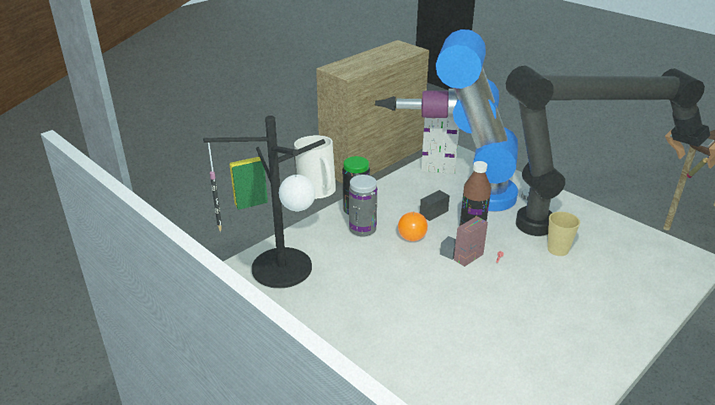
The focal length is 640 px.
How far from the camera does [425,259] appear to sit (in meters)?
1.460

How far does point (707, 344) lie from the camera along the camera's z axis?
7.720ft

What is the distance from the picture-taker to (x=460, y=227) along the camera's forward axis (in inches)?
55.36

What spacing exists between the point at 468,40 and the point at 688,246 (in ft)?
2.334

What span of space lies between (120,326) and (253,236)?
1747 millimetres

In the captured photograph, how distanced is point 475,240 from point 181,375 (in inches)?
27.77

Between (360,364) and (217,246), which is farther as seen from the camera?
(217,246)

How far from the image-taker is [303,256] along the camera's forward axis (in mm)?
1447

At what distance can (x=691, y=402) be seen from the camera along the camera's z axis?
6.992ft

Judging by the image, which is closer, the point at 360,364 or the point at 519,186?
the point at 360,364

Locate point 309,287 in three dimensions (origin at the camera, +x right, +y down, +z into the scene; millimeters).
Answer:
(-105, 184, 1378)

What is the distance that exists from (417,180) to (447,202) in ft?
0.565

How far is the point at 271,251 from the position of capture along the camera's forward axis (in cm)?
146.0

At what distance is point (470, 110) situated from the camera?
1.521m

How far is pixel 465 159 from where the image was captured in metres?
1.848

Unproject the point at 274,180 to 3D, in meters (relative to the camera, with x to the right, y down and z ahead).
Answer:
(-0.168, -0.045, 1.289)

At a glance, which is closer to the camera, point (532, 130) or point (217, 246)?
point (532, 130)
